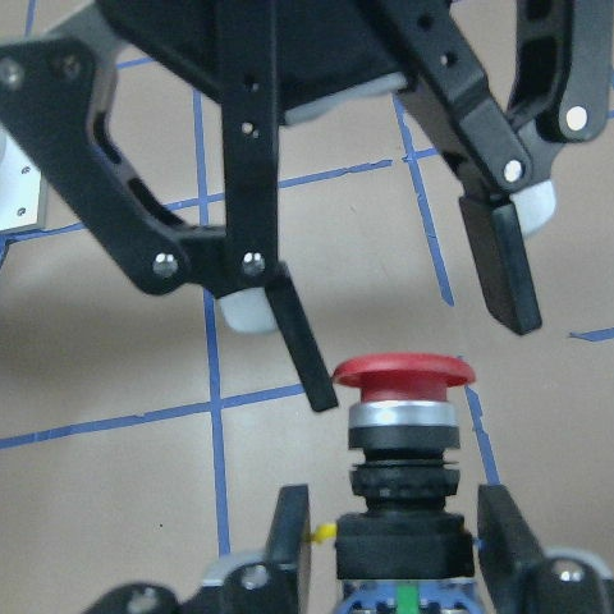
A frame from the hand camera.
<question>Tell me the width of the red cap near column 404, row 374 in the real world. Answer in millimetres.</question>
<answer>12 mm</answer>
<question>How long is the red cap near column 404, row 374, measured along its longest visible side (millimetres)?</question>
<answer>39 mm</answer>
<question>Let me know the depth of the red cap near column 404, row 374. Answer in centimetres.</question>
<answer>15.4 cm</answer>
